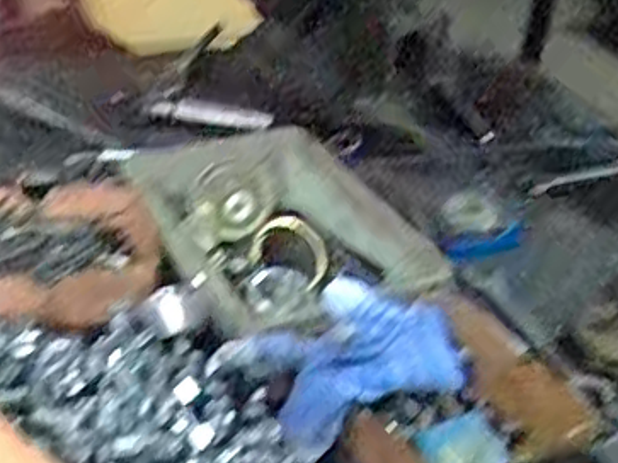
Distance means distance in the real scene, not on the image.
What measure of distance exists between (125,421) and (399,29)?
0.611m

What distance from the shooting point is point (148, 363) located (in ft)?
2.170

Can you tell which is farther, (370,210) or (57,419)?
(370,210)

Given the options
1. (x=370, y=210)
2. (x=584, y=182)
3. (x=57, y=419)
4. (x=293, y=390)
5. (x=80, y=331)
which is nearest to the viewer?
(x=57, y=419)

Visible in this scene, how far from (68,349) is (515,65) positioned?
1.910 feet

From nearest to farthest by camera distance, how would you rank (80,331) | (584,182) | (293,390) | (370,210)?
(293,390) → (80,331) → (370,210) → (584,182)

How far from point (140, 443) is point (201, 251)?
26.2 cm

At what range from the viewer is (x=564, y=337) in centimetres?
73.9

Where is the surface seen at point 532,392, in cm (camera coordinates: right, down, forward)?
(16.4, 11.8, 70.7)

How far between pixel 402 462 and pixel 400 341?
7.7 centimetres

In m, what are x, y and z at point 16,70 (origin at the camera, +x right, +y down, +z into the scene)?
(-0.322, -0.177, 1.046)

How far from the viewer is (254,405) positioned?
2.053ft

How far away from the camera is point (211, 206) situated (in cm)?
82.5

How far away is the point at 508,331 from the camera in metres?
0.737

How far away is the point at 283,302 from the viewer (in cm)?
71.2

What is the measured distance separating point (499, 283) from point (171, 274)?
0.963ft

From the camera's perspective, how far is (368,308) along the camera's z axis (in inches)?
24.46

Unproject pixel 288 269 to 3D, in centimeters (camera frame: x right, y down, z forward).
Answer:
(-1.5, 2.8, 70.9)

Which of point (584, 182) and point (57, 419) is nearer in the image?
point (57, 419)

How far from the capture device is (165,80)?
40.45 inches

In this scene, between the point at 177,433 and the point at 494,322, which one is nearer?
the point at 177,433

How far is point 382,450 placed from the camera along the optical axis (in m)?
0.615

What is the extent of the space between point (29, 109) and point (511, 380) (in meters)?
0.556
